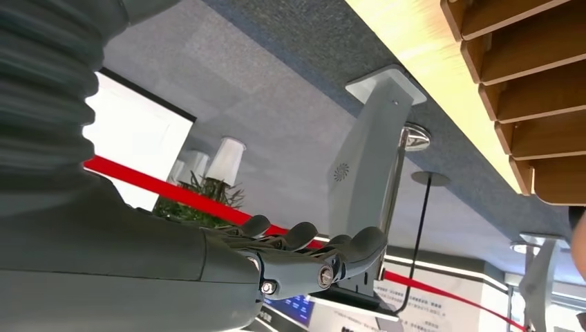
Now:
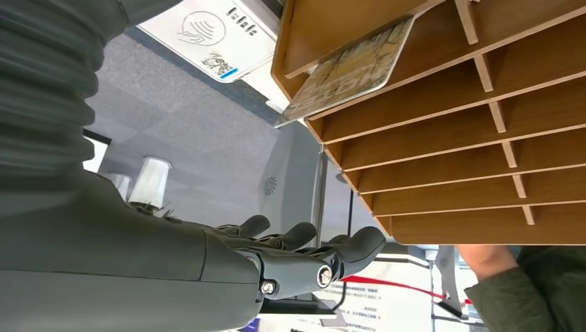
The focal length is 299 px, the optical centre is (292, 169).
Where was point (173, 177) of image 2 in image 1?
[245, 159]
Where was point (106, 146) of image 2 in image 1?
[191, 123]
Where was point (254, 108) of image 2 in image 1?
[332, 93]
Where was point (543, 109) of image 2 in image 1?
out of view
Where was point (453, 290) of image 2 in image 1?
[541, 324]
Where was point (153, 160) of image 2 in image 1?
[230, 140]
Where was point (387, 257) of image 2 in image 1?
[456, 272]
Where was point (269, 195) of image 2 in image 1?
[340, 181]
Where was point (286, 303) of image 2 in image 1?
[346, 294]
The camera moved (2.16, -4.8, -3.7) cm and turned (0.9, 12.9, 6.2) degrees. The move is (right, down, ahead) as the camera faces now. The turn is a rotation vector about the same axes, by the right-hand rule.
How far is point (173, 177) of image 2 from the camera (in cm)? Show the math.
Match in image 1: (245, 159)
Lens distortion: small
Without the rotation = (245, 159) rotated by (-0.9, -12.9, -6.2) degrees = (172, 172)
Parallax in y = 172 - 177 = -5 px, too small to triangulate
Estimated depth ≈ 304.4 cm
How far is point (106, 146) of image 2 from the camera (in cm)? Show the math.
Match in image 1: (191, 123)
Lens distortion: small
Without the rotation = (191, 123) rotated by (-0.9, -12.9, -6.2) degrees = (104, 139)
Parallax in y = 139 - 146 = -7 px, too small to triangulate
Estimated depth ≈ 232.3 cm
